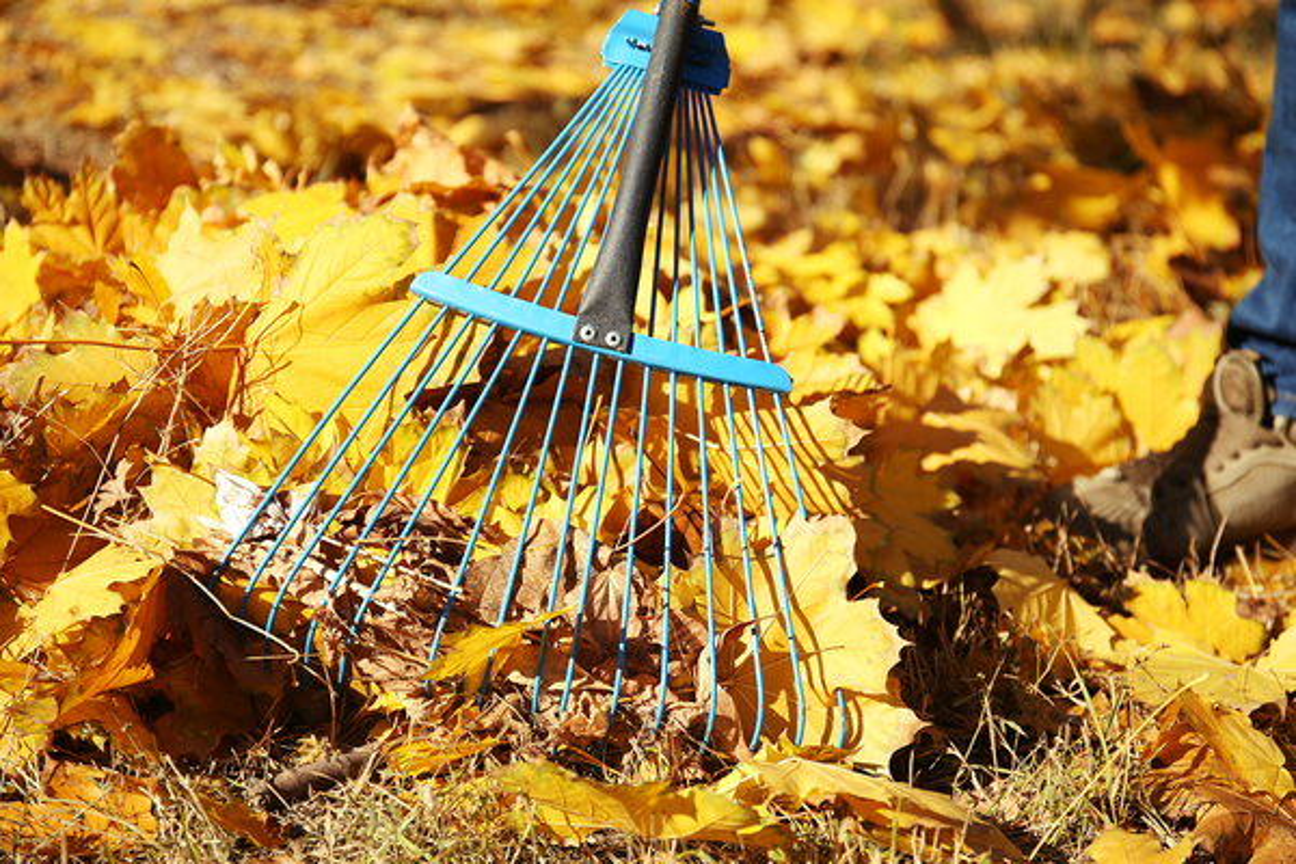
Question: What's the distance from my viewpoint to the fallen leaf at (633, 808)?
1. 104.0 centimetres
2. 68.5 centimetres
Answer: 2

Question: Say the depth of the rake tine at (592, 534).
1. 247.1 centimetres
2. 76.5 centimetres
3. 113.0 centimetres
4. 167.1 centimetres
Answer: 2

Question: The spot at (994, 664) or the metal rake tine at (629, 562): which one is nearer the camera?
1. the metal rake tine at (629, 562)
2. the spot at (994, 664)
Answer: 1

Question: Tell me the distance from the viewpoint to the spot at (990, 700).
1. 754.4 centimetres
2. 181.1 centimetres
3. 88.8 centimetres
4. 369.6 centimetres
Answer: 3

